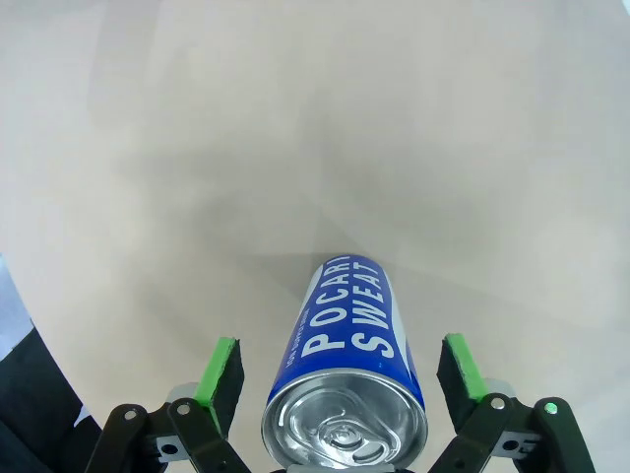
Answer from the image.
- pixel (138, 218) vs pixel (565, 150) nearer: Pixel (565, 150)
- pixel (221, 124) distance from lens: 209 millimeters
- pixel (449, 217) ↔ pixel (401, 112) distance: 69 millimeters
- pixel (401, 112) depth from viewpoint: 196 millimeters
- distance camera to pixel (449, 217): 206 millimeters
- range to pixel (433, 159): 200 millimeters
